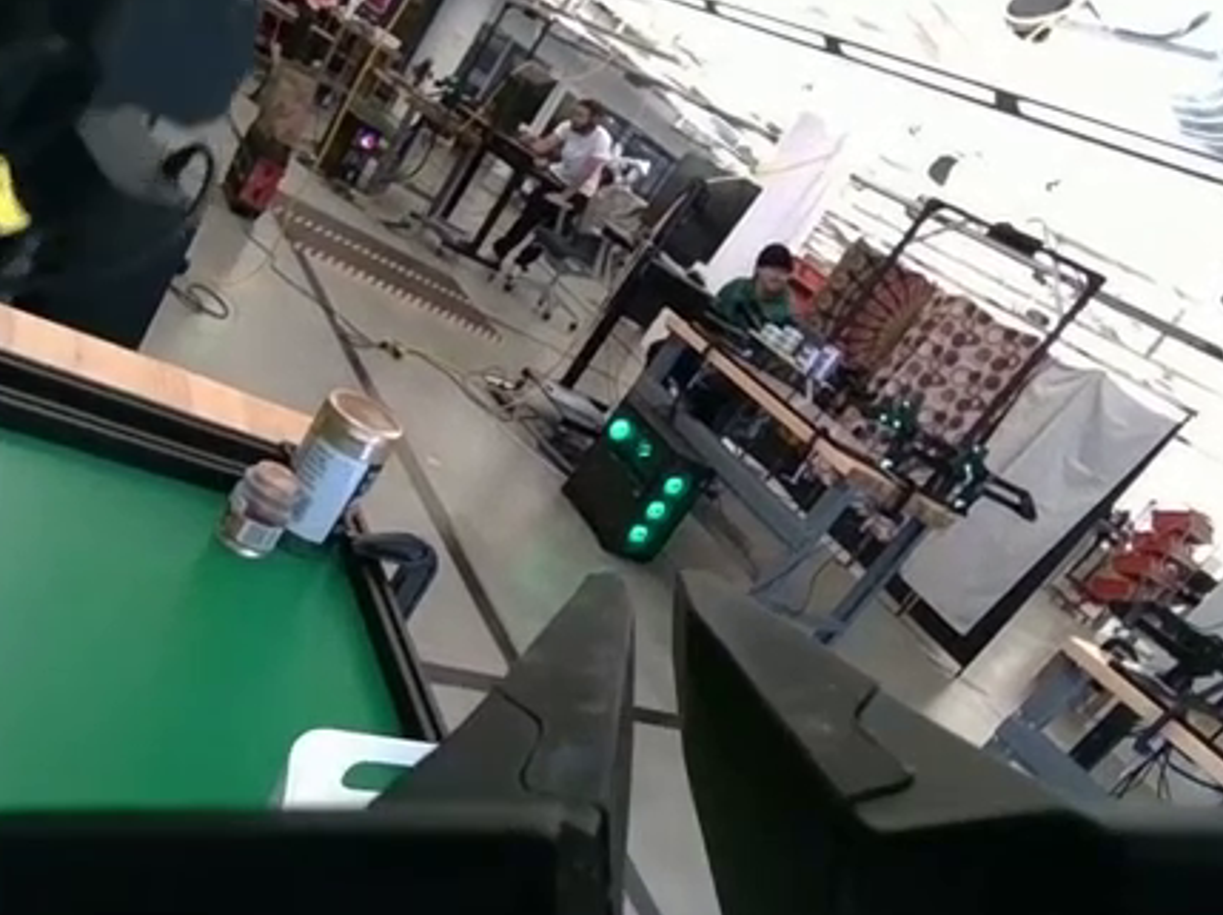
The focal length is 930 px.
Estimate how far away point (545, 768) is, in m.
0.062
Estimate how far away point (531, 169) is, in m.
5.352
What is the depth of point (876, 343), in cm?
369.6
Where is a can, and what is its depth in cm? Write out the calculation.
Pixel: (337, 463)
Edge pixels: (296, 533), (372, 399)
Apparent span = sqrt((372 - 296)^2 + (533 - 399)^2) = 154 px
True span ≈ 11.0 cm
Distance from the camera = focal length * true span / apparent span = 930 * 11.0 / 154 = 66.4 cm
